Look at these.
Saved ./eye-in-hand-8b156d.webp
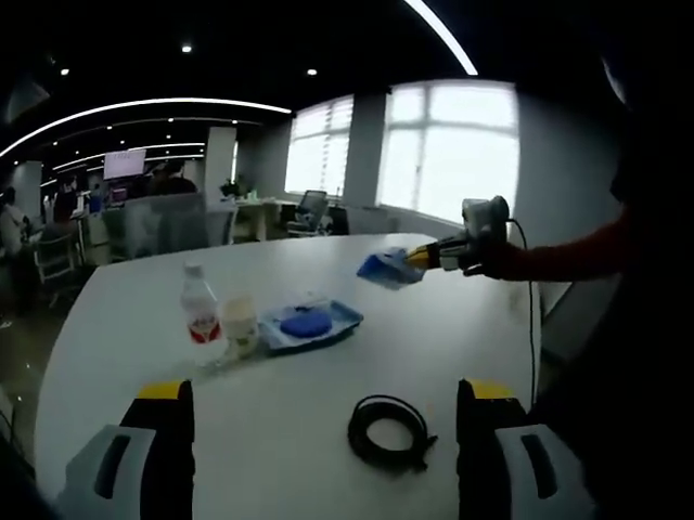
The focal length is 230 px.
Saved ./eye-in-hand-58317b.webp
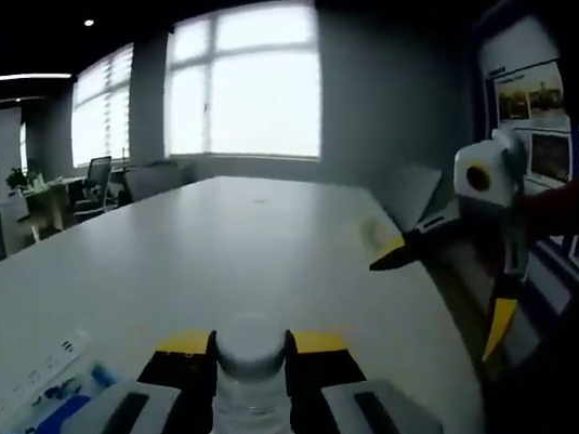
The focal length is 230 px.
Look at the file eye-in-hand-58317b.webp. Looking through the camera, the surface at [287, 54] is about 180 centimeters away.
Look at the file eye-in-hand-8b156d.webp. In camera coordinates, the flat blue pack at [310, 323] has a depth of 46 centimeters.
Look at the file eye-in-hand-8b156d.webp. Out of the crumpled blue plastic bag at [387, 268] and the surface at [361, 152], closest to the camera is the crumpled blue plastic bag at [387, 268].
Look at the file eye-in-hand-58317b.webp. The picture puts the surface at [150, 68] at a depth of 206 centimeters.
